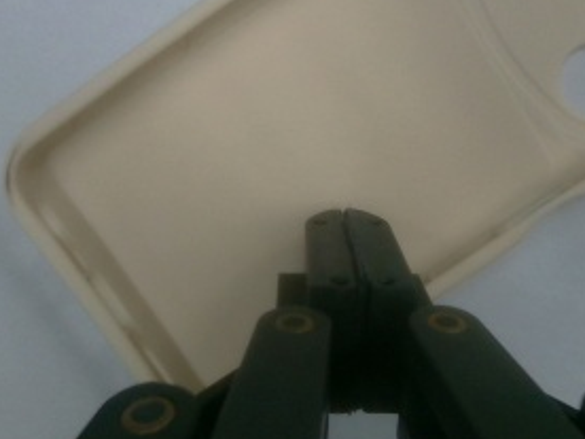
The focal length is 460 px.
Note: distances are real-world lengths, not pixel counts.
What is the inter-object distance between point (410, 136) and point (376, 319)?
0.056m

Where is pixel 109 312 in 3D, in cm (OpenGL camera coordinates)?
(-4.4, -2.3, -11.2)

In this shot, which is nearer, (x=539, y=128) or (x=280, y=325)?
(x=280, y=325)

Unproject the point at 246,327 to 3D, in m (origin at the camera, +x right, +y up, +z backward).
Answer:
(-0.011, -0.027, -0.115)

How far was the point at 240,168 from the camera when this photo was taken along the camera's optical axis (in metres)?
0.111

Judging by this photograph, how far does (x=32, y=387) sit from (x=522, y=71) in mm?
144

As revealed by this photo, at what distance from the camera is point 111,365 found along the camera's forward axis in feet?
0.379

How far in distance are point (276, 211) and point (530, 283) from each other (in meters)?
0.067

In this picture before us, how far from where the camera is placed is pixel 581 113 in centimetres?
11.1

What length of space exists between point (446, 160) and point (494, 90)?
0.067 ft

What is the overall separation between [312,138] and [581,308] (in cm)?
8.1

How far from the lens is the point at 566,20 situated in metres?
0.109

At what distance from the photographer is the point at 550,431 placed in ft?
0.159

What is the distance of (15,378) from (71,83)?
74 mm

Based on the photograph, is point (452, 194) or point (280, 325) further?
point (452, 194)

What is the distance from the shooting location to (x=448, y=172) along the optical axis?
11.3cm

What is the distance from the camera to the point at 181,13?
110 mm

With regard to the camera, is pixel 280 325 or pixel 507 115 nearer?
pixel 280 325

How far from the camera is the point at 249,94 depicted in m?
0.111

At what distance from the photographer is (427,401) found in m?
0.063

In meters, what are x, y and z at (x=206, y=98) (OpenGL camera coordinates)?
(-0.021, 0.029, -0.111)
